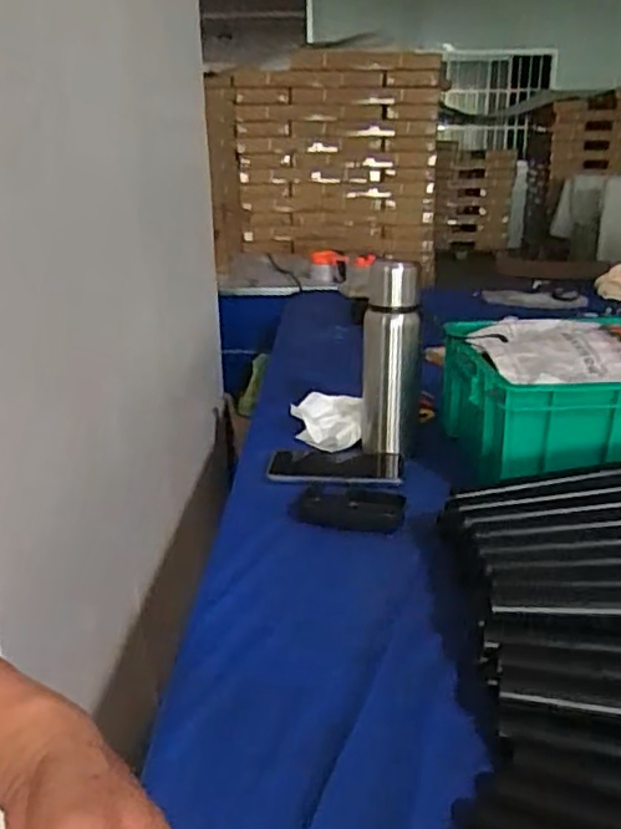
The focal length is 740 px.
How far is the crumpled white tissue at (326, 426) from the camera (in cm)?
99.1
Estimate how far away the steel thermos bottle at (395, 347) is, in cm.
91.5
